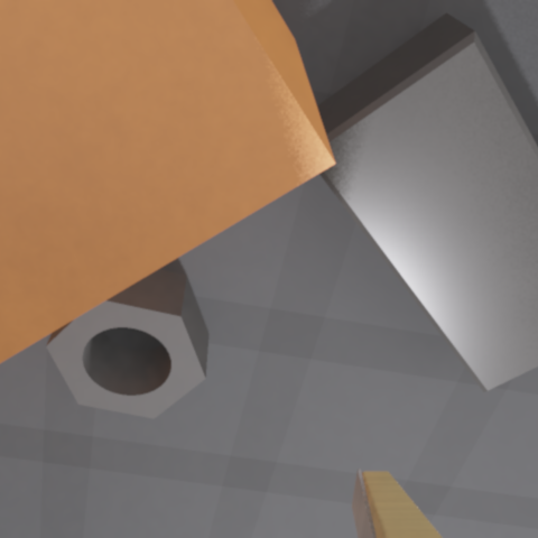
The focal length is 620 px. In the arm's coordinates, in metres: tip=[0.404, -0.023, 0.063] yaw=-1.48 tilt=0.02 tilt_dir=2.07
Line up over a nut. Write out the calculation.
Nut: pixel (132, 369)
Spot straight below the gripper: (186, 351)
Gap right in the image ≈ -0.014 m
Gap up in the image ≈ -0.014 m
Image right, in the arm's axes = (cos(yaw), sin(yaw)) = (cos(-1.48), sin(-1.48)) = (0.091, -0.996)
Image up, in the arm's axes = (-sin(yaw), cos(yaw)) = (0.996, 0.091)
Move = gap right × image right + gap up × image up = -0.014 × (0.091, -0.996) + (-0.014) × (0.996, 0.091) = (-0.015, 0.013) m
New position = tip + move = (0.404, -0.023) + (-0.015, 0.013) = (0.389, -0.010) m
Length of the move = √((-0.015)² + 0.013²) = 0.01985 m
Already lined up (within 0.02 m)? 0.01985 < 0.02, so yes
